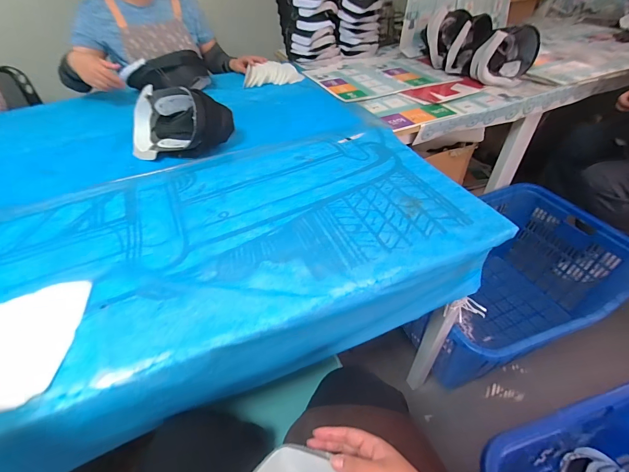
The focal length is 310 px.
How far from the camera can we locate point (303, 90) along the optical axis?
3.558 feet

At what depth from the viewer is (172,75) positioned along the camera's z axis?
1058 mm

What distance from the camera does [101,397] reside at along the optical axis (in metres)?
0.377

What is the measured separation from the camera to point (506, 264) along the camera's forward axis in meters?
1.461

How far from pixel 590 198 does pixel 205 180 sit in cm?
134.4

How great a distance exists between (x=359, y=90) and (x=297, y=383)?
0.922m

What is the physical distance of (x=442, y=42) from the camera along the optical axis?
1186 millimetres

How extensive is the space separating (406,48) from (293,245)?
1.194 metres

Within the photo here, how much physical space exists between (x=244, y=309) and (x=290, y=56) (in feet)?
4.178

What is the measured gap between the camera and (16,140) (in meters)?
0.915

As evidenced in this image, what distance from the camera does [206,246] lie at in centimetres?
54.3

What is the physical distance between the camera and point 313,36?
4.071 feet

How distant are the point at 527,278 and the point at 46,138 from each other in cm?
189.7

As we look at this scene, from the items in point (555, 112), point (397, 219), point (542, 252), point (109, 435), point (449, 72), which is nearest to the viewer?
point (109, 435)

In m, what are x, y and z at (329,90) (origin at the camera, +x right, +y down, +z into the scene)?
(0.050, -0.501, 1.068)

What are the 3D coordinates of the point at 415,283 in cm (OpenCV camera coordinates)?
(16.6, 7.9, 51.5)

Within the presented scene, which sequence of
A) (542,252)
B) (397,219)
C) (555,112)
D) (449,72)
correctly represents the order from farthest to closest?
(555,112) > (542,252) > (449,72) > (397,219)

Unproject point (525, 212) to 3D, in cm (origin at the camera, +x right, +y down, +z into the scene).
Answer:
(89.7, -10.2, 133.4)

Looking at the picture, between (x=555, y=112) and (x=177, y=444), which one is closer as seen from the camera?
(x=177, y=444)

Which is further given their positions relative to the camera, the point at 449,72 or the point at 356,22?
the point at 356,22

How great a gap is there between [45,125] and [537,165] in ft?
7.174

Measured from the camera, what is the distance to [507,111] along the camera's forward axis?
0.952 meters

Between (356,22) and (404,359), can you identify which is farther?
(356,22)
